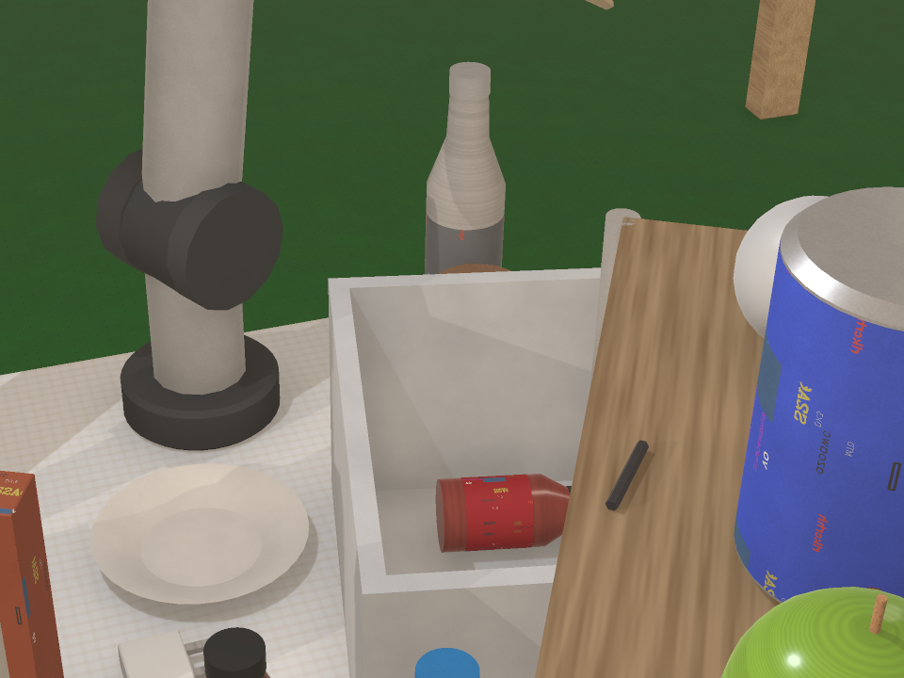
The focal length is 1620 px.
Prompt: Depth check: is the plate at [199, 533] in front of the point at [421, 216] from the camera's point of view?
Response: Yes

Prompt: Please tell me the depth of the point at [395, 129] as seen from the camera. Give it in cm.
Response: 328cm

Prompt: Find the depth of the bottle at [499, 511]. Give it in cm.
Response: 105cm

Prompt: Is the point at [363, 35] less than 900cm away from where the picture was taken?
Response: Yes

